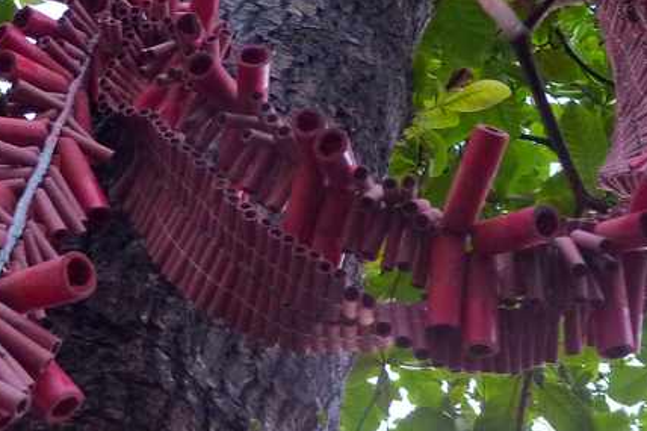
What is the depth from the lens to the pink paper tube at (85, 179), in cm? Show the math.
Opposite edges: (62, 137), (95, 210)
Real size across the view ≈ 5.1 cm
Size in pixels = √((95 − 62)² + (210 − 137)²) = 80 px
Focal length ≈ 1150 px
Distance = focal length × real size ÷ size in pixels = 1150 × 5.1 ÷ 80 = 73.3 cm
